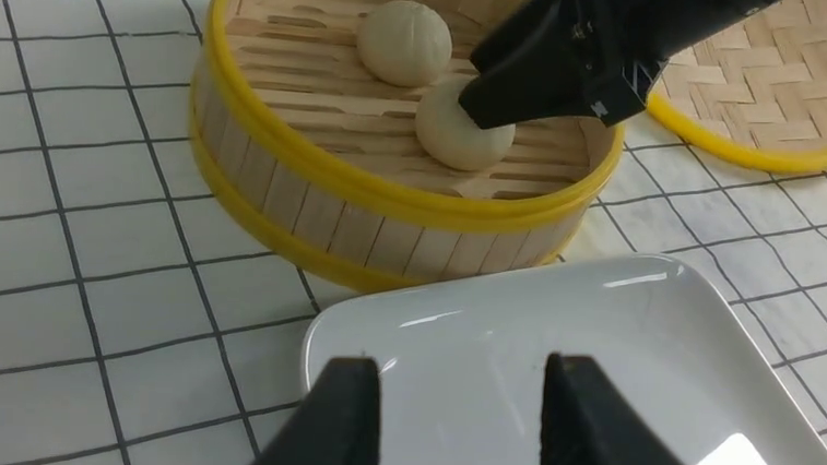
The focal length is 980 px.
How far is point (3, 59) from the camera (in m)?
0.484
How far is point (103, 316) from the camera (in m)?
0.403
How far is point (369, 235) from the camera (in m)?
0.435
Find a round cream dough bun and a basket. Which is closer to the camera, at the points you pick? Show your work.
Round cream dough bun: at (402, 33), depth ≈ 52.1 cm
Basket: at (786, 93), depth ≈ 68.7 cm
Comparison: 52.1 < 68.7
Closer: round cream dough bun
